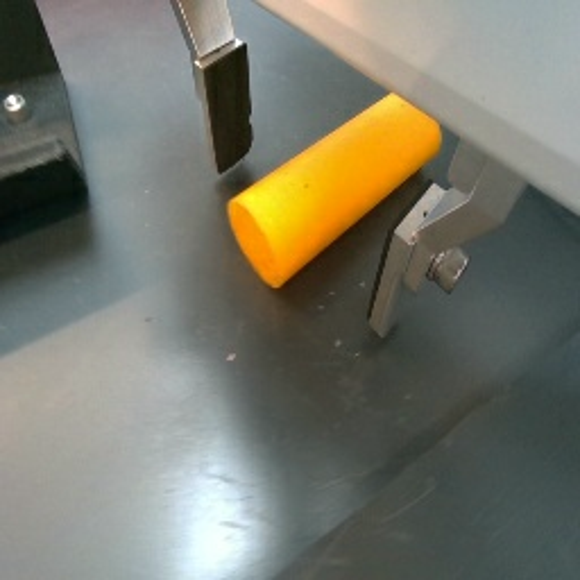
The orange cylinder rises 2 cm from the table.
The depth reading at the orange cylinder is 13 cm.
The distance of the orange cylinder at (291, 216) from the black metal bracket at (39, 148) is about 9 cm.
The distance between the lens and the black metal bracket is 12 cm.
